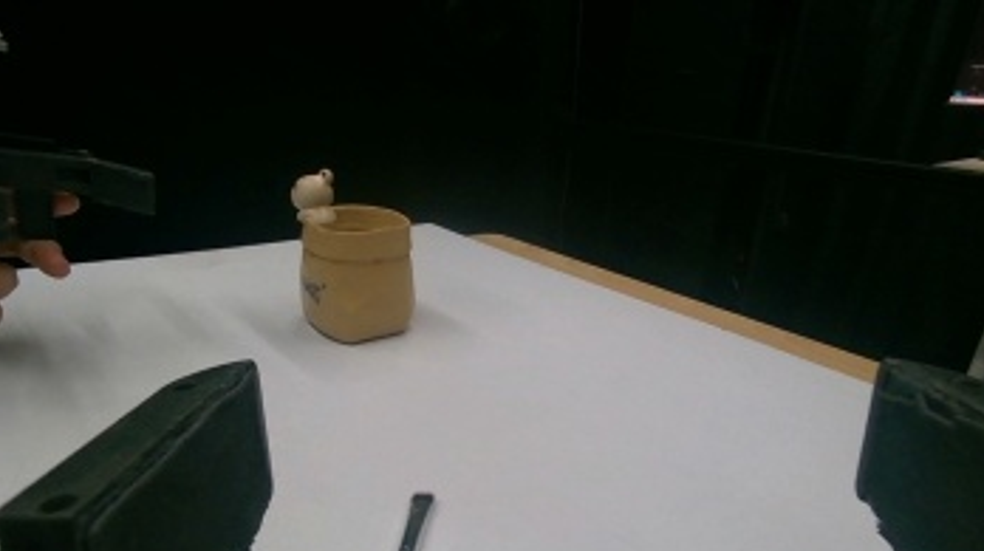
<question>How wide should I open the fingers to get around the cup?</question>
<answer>Approx. 7.2 cm</answer>
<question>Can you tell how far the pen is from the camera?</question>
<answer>Approx. 25.9 cm</answer>
